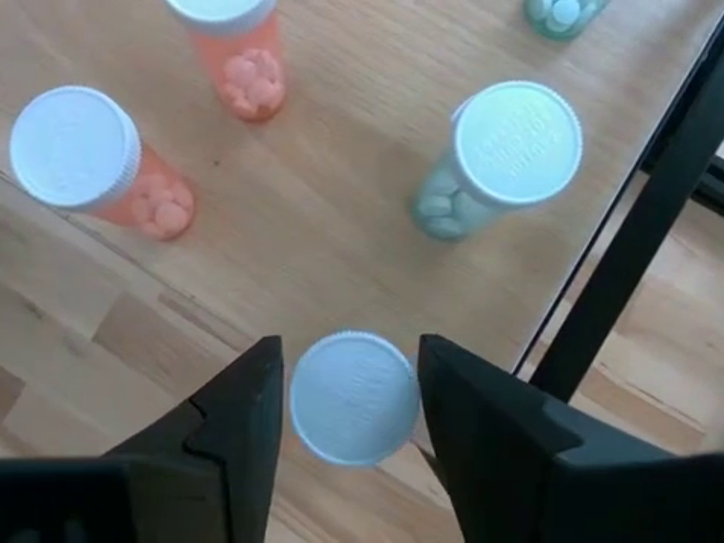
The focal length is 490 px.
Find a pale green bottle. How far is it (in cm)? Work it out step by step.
Location: (507, 149)
Opposite edges: (465, 100), (514, 208)
Size in the image = sqrt((514 - 465)^2 + (208 - 100)^2) = 119 px
Physical size ≈ 2.5 cm
Depth = focal length * physical size / size in the image = 490 * 2.5 / 119 = 10.3 cm
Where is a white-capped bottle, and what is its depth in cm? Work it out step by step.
Location: (351, 398)
Opposite edges: (355, 331), (355, 466)
Size in the image = 466 - 331 = 135 px
Physical size ≈ 2.6 cm
Depth = focal length * physical size / size in the image = 490 * 2.6 / 135 = 9.4 cm
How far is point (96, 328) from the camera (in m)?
0.31
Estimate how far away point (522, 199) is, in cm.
9.9
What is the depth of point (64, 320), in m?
0.31
